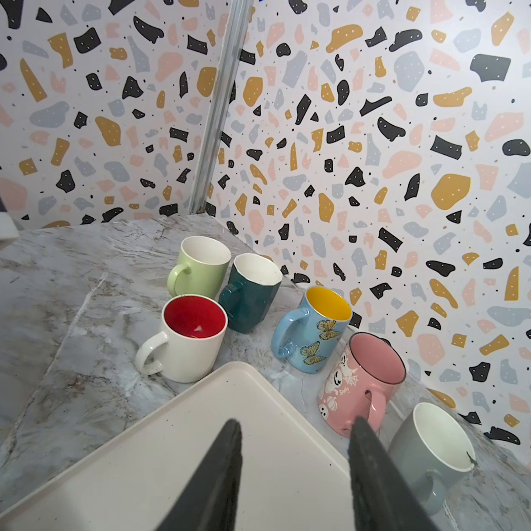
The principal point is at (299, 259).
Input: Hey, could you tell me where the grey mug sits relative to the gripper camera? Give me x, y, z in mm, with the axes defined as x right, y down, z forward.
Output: (144, 193, 349)
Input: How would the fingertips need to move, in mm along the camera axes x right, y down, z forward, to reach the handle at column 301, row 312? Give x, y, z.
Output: (9, 21, 360)
